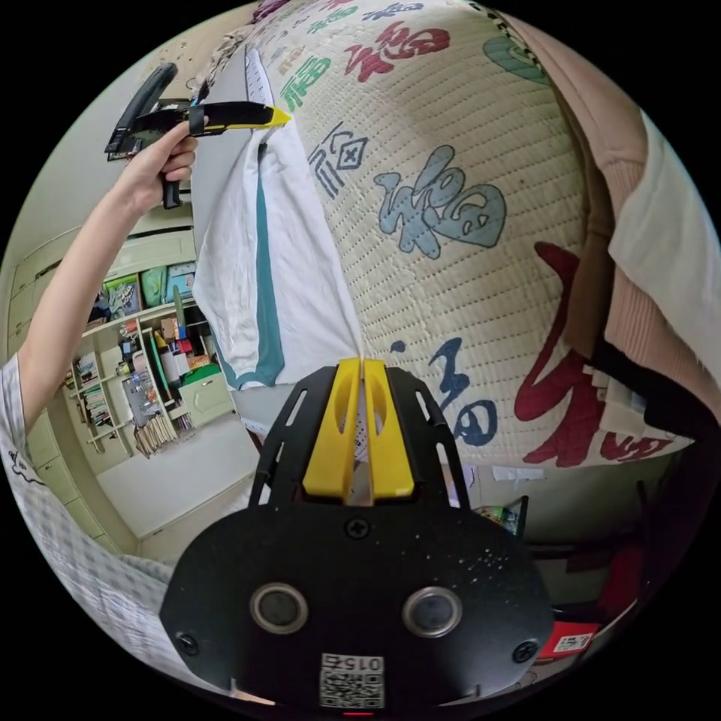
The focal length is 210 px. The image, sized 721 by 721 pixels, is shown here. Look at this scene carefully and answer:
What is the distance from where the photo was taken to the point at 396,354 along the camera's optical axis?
0.233 meters

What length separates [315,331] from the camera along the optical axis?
28.3cm

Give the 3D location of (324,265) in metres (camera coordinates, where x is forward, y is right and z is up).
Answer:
(0.243, -0.047, 0.127)

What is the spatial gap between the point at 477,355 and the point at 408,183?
0.173 metres

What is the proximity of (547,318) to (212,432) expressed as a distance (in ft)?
12.838

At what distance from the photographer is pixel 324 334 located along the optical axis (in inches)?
10.85

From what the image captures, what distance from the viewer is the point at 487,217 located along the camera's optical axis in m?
0.127

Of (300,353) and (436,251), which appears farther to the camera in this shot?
(300,353)

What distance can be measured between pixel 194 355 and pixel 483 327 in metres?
3.517

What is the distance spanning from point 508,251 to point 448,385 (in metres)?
0.135

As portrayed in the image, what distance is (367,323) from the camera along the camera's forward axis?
243 millimetres

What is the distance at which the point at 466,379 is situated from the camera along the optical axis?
0.189 meters

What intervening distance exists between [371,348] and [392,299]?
65 mm

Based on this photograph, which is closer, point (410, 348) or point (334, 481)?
point (334, 481)

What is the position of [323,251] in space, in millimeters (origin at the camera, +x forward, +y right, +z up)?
(237, -49, 144)

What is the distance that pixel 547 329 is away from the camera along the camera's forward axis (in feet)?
0.423

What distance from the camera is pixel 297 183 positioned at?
0.218m

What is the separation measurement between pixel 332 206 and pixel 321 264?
2.94 inches

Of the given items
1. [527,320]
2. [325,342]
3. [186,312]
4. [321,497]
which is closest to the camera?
[321,497]

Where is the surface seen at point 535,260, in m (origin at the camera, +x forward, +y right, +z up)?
(0.117, 0.133, 0.083)

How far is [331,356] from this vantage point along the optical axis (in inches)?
11.11

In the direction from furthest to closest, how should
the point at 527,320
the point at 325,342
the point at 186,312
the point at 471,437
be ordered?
the point at 186,312 → the point at 325,342 → the point at 471,437 → the point at 527,320

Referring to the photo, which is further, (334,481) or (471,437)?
(471,437)
